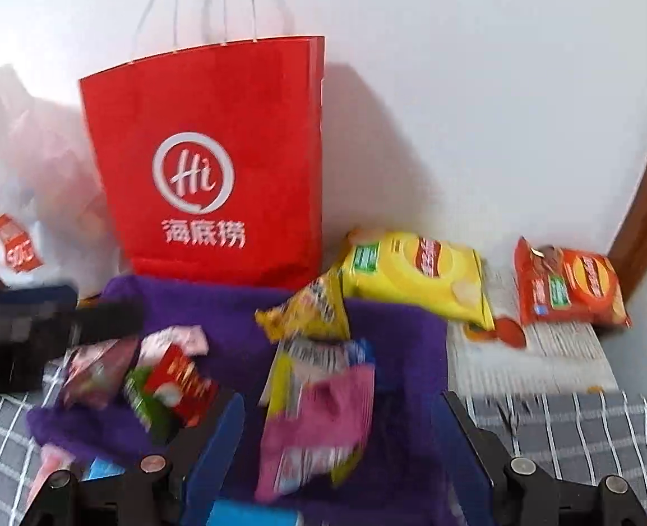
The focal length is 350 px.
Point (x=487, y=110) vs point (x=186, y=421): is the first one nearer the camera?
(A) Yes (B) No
(B)
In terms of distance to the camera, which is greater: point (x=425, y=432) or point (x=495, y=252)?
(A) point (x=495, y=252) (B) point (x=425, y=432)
(A)
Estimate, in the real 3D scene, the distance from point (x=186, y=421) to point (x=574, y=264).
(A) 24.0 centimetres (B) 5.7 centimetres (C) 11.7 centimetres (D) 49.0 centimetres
(D)
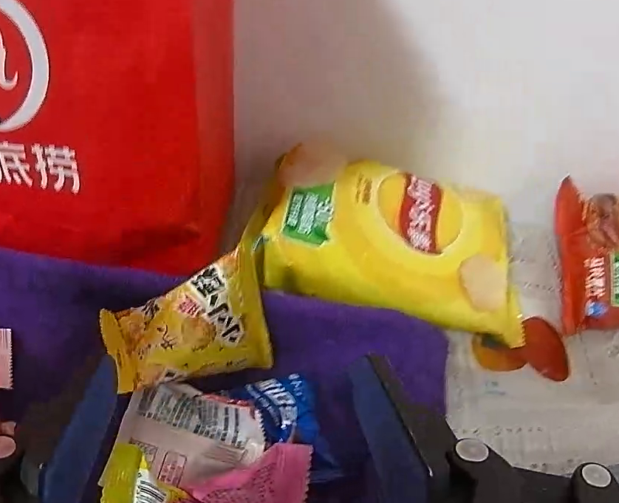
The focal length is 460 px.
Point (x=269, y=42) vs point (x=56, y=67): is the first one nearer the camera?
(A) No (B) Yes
(A)
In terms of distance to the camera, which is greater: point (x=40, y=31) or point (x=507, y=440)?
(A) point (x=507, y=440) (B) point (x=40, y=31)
(A)
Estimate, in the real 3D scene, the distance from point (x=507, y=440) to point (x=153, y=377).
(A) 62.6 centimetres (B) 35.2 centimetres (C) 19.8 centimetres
(C)
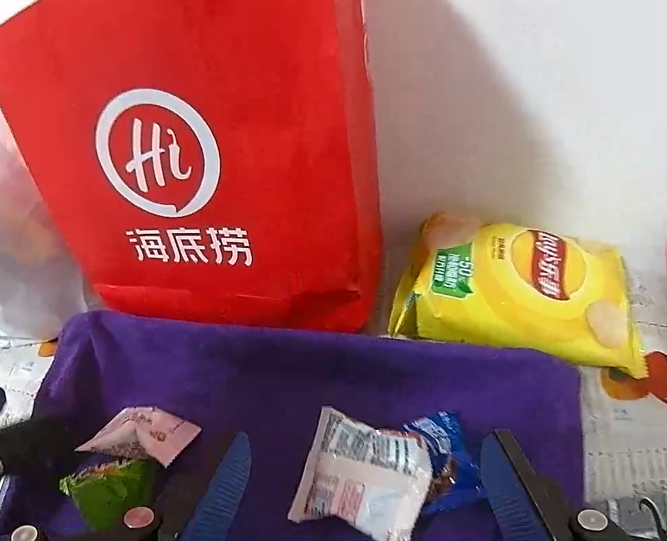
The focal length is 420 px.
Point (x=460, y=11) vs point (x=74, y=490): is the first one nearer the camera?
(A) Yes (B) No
(B)
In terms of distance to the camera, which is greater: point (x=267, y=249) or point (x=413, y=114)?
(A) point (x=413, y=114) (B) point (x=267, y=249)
(A)
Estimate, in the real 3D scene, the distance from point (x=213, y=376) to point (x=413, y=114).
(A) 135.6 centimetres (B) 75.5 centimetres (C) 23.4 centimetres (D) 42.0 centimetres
(C)
